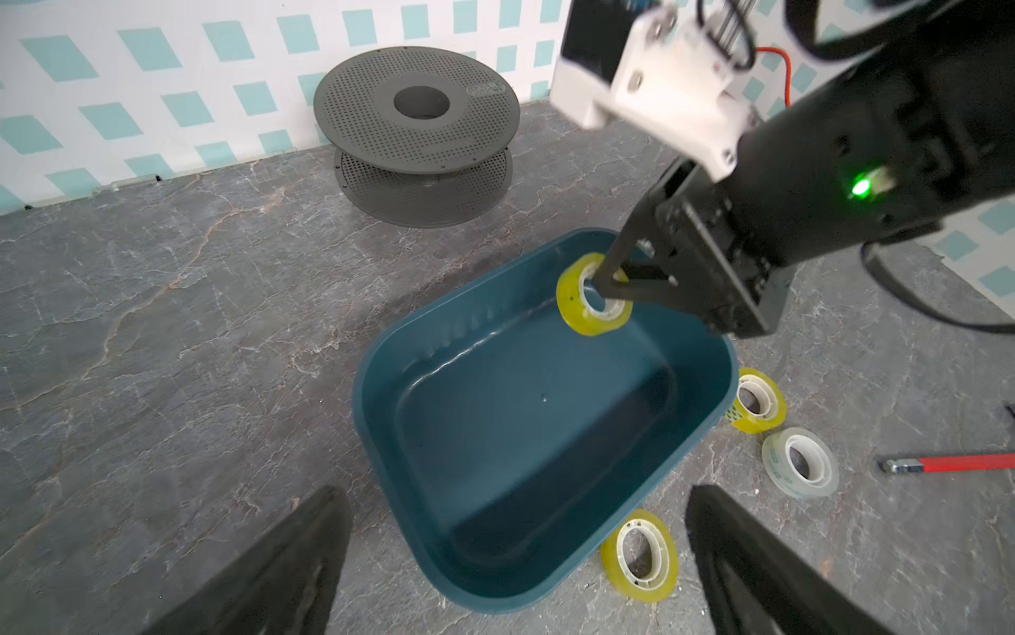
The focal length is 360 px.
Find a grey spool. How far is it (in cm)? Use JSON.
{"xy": [403, 199], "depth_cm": 37.4}
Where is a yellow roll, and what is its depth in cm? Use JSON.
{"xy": [752, 422], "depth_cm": 28.3}
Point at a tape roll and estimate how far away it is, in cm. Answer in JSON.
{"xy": [650, 589], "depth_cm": 21.7}
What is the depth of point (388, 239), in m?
0.349
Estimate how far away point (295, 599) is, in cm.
7.8
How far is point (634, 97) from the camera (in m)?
0.150
